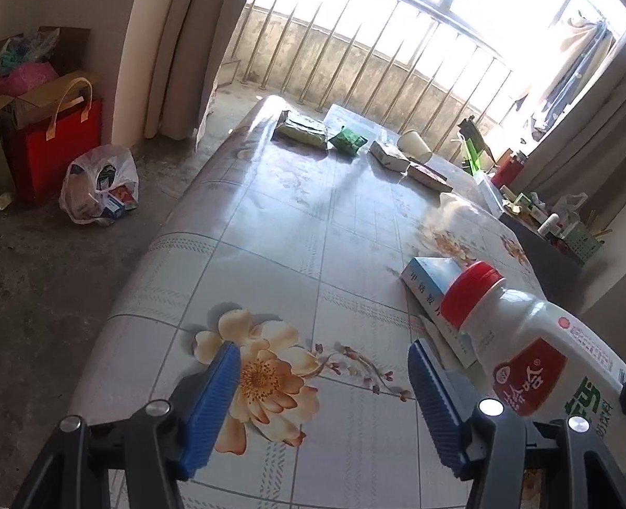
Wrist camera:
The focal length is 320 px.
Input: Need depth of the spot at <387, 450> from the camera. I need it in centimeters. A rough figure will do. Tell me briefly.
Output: The distance from the camera to the spot at <387, 450> is 20 cm.
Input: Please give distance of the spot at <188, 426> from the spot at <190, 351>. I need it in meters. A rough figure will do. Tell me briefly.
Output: distance from the spot at <188, 426> to the spot at <190, 351> is roughly 0.14 m
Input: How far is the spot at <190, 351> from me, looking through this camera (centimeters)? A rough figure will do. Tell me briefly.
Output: The camera is separated from the spot at <190, 351> by 20 cm.
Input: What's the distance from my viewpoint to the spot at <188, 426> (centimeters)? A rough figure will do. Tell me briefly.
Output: The range from the camera to the spot at <188, 426> is 7 cm.
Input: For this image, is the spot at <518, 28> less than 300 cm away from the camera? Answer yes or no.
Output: Yes.
